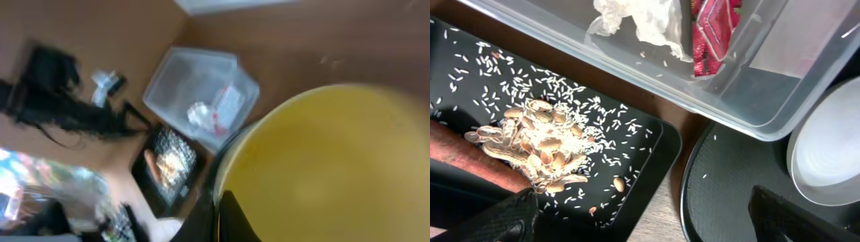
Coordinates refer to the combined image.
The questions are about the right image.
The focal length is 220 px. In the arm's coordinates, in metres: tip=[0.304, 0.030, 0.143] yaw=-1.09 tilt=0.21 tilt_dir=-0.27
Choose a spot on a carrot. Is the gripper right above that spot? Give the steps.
Carrot: pixel (467, 158)
Spot straight below the gripper: (624, 111)
Error right in the picture ≈ -0.155 m
Error up in the picture ≈ -0.038 m
Picture right, in the arm's axes = (cos(yaw), sin(yaw)) = (cos(-1.09), sin(-1.09)) = (0.462, -0.887)
Picture up, in the arm's axes = (-sin(yaw), cos(yaw)) = (0.887, 0.462)
Move = error right × picture right + error up × picture up = -0.155 × (0.462, -0.887) + (-0.038) × (0.887, 0.462) = (-0.105, 0.120) m
Goal = tip + move = (0.304, 0.030) + (-0.105, 0.120) = (0.199, 0.150) m
Distance to move = √((-0.105)² + 0.120²) = 0.159 m
Lined up (within 0.02 m)? 0.159 ≥ 0.02, so no
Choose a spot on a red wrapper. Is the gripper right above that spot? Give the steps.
Red wrapper: pixel (716, 30)
Spot straight below the gripper: (624, 111)
Error right in the picture ≈ 0.084 m
Error up in the picture ≈ 0.081 m
Picture right, in the arm's axes = (cos(yaw), sin(yaw)) = (cos(-1.09), sin(-1.09)) = (0.462, -0.887)
Picture up, in the arm's axes = (-sin(yaw), cos(yaw)) = (0.887, 0.462)
Move = error right × picture right + error up × picture up = 0.084 × (0.462, -0.887) + 0.081 × (0.887, 0.462) = (0.111, -0.037) m
Goal = tip + move = (0.304, 0.030) + (0.111, -0.037) = (0.415, -0.007) m
Distance to move = √(0.111² + (-0.037)²) = 0.117 m
Lined up (within 0.02 m)? 0.117 ≥ 0.02, so no
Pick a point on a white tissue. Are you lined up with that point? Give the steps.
White tissue: pixel (639, 19)
Spot straight below the gripper: (624, 111)
Error right in the picture ≈ 0.012 m
Error up in the picture ≈ 0.087 m
Picture right, in the arm's axes = (cos(yaw), sin(yaw)) = (cos(-1.09), sin(-1.09)) = (0.462, -0.887)
Picture up, in the arm's axes = (-sin(yaw), cos(yaw)) = (0.887, 0.462)
Move = error right × picture right + error up × picture up = 0.012 × (0.462, -0.887) + 0.087 × (0.887, 0.462) = (0.083, 0.030) m
Goal = tip + move = (0.304, 0.030) + (0.083, 0.030) = (0.387, 0.060) m
Distance to move = √(0.083² + 0.030²) = 0.088 m
Lined up (within 0.02 m)? 0.088 ≥ 0.02, so no
